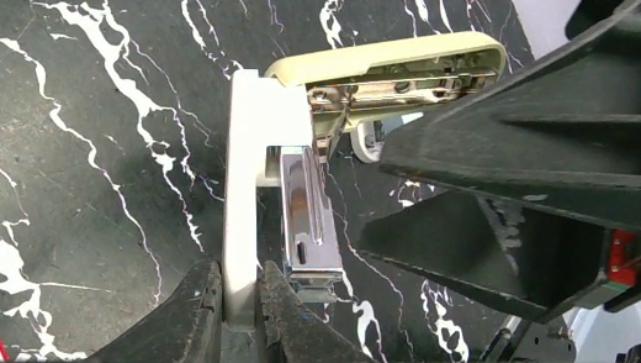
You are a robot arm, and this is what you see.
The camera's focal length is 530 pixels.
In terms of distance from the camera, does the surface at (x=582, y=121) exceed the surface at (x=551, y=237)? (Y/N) N.
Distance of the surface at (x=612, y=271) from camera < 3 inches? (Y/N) N.
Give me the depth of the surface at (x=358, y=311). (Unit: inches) 12.9
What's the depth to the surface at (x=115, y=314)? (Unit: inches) 8.8
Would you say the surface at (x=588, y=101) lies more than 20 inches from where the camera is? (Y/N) N.
